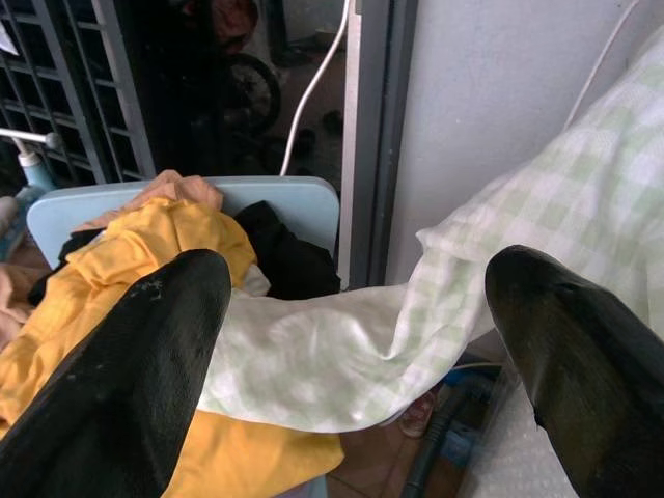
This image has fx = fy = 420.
Comparing how far the point at column 467, row 398 and the point at column 134, row 200 are from the camera, the nearer is the point at column 134, row 200.
Of the point at column 102, row 90 and the point at column 294, row 227, the camera is closer to the point at column 294, row 227.
The camera is separated from the point at column 590, row 355 by 2.6 inches.
The range from the camera to the point at column 632, row 218 is 8.6 inches.
A string stretched from the point at column 134, row 200 to the point at column 518, row 336 would measure 19.2 inches.
The point at column 518, row 336 sits 3.5 inches from the camera.
In the real scene, the point at column 294, row 227 and the point at column 467, row 398 are separated by 26.7 inches, point to point.
The point at column 590, row 355 and the point at column 102, row 90 are 52.1 inches apart.
